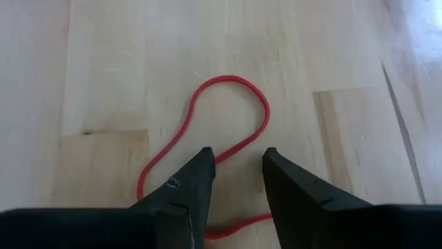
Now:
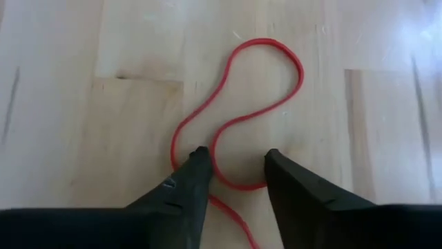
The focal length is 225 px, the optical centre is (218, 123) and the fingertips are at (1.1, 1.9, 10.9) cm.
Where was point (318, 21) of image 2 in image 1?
[279, 50]
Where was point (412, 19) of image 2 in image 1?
[374, 37]
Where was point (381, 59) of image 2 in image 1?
[349, 77]
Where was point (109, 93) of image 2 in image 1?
[76, 149]
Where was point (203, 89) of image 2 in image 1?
[168, 133]
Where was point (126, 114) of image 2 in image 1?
[95, 168]
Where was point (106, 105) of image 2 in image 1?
[75, 162]
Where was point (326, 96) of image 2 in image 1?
[296, 123]
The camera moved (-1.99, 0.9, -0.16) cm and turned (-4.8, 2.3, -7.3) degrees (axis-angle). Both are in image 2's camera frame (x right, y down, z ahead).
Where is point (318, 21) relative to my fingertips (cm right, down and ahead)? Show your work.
Match in image 1: (279, 50)
Lens distortion: small
Without the rotation = (279, 50) rotated by (4.8, -2.3, 7.3) degrees = (281, 38)
Disparity in x = 281 − 318 = -37 px
Pixels from centre = 281 − 218 = 63 px
Depth = (focal length × move right − pixels from centre × move ahead) ÷ disparity = (225 × (-1.99) − 63 × (-0.16)) ÷ (-37) = (-447.75 − (-10.08)) ÷ (-37) = -437.67 ÷ (-37) = 11.8 cm
Right of the camera = (x − centre x) × depth ÷ focal length = (318 − 218) × 11.8 ÷ 225 = 5.2 cm
Down from the camera = (y − centre y) × depth ÷ focal length = (21 − 123) × 11.8 ÷ 225 = -5.3 cm
Offset = (right, down, depth) − fingertips = (5.2, -5.3, 11.8) − (1.1, 1.9, 10.9) = (4.1, -7.2, 0.9) cm
Would closing now pinch that exact spot? no
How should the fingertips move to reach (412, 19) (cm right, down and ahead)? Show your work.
Match in image 1: (374, 37)
Lens distortion: small
Without the rotation = (374, 37) rotated by (4.8, -2.3, 7.3) degrees = (376, 38)
Disparity in x = 376 − 412 = -36 px
Pixels from centre = 376 − 218 = 158 px
Depth = (focal length × move right − pixels from centre × move ahead) ÷ disparity = (225 × (-1.99) − 158 × (-0.16)) ÷ (-36) = (-447.75 − (-25.28)) ÷ (-36) = -422.47 ÷ (-36) = 11.7 cm
Right of the camera = (x − centre x) × depth ÷ focal length = (412 − 218) × 11.7 ÷ 225 = 10.1 cm
Down from the camera = (y − centre y) × depth ÷ focal length = (19 − 123) × 11.7 ÷ 225 = -5.4 cm
Offset = (right, down, depth) − fingertips = (10.1, -5.4, 11.7) − (1.1, 1.9, 10.9) = (9.0, -7.3, 0.8) cm
Would closing now pinch that exact spot? no
